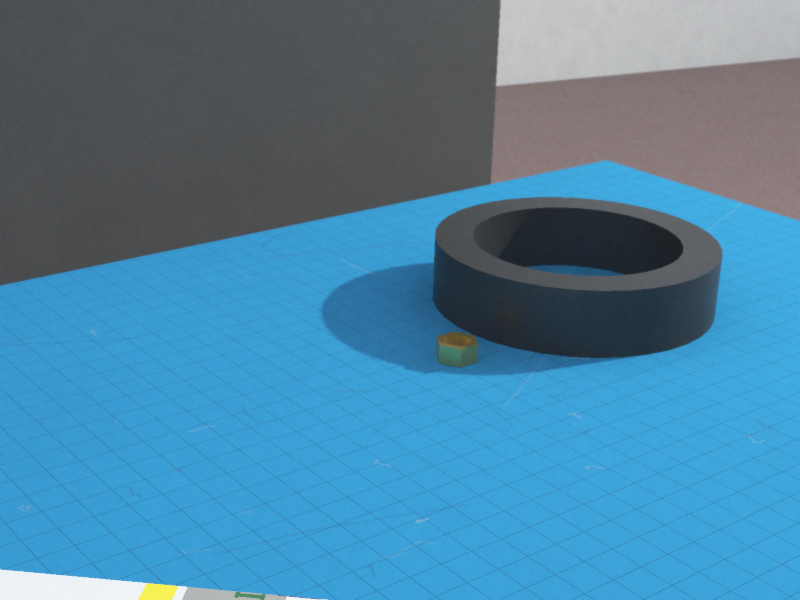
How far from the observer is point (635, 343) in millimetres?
437

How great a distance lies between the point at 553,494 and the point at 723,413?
0.077 metres

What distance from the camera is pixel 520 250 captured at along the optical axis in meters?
0.513

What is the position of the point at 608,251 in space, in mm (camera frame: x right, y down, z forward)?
(82, -19, 513)

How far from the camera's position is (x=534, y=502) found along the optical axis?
34.8 cm

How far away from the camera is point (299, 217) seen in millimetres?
684

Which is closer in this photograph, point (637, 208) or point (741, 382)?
point (741, 382)

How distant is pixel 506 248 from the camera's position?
50.9 cm

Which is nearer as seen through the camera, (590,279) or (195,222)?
(590,279)

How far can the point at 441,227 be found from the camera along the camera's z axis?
1.588 ft

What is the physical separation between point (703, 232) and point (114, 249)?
0.283 metres

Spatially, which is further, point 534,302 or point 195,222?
point 195,222

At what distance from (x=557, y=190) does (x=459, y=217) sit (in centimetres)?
13.2

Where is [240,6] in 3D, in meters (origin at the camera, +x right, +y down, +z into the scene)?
(-0.076, -0.140, 0.624)

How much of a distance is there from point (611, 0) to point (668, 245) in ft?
13.248

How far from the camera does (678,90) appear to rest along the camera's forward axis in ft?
14.009

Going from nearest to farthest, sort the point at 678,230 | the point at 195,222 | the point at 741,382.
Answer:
the point at 741,382 → the point at 678,230 → the point at 195,222

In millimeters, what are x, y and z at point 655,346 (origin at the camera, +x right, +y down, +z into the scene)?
(86, 16, 441)

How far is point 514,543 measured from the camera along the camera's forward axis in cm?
32.9

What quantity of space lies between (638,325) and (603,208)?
0.088m

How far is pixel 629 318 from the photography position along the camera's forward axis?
43.3 cm

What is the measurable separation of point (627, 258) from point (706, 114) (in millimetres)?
3599

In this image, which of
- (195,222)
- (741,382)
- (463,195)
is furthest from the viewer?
(195,222)
